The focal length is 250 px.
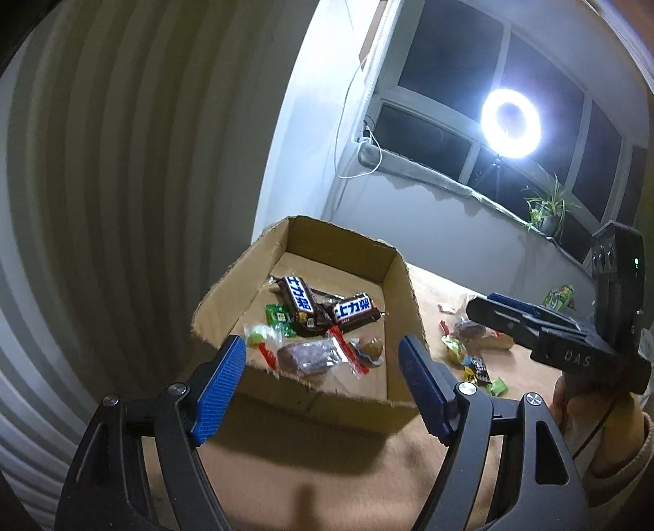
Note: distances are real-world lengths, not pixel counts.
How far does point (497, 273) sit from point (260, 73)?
3.414ft

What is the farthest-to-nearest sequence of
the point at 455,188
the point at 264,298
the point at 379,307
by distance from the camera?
the point at 455,188 > the point at 379,307 > the point at 264,298

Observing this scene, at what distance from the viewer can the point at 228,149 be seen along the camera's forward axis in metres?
0.20

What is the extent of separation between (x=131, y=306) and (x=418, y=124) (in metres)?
1.67

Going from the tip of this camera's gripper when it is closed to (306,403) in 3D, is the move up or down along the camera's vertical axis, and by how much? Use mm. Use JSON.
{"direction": "down", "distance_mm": 48}

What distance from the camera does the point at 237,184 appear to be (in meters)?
0.21

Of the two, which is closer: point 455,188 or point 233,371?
point 233,371

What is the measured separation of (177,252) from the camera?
0.889ft

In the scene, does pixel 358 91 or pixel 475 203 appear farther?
pixel 475 203

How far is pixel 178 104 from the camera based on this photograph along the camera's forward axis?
185mm

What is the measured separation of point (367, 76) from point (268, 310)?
2.644 feet

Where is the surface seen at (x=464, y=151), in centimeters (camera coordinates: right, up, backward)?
(92.5, 78.2, -131.3)

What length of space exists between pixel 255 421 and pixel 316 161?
0.43m

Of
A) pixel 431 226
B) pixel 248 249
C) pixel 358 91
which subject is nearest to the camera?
pixel 248 249

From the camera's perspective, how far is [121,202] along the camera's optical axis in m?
0.19

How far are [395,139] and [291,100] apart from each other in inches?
57.75

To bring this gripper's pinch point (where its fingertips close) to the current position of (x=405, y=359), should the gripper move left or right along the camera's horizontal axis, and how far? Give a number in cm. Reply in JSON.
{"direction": "right", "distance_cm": 3.8}

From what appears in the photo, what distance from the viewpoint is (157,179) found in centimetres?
22.2

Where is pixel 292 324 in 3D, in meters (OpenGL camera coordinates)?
(-0.029, -0.052, -0.243)

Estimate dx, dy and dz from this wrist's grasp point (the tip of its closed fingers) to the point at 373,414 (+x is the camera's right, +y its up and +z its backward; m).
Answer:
(0.033, -0.057, -0.011)

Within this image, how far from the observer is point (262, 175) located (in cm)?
20.6

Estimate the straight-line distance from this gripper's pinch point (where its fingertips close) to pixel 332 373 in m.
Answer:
0.10

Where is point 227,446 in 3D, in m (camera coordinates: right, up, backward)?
(-0.065, -0.120, -0.133)

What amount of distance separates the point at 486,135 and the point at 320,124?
2.601ft

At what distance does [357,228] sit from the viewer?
2.915 feet

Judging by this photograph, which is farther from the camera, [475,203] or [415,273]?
[475,203]

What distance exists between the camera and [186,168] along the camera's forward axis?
0.714 ft
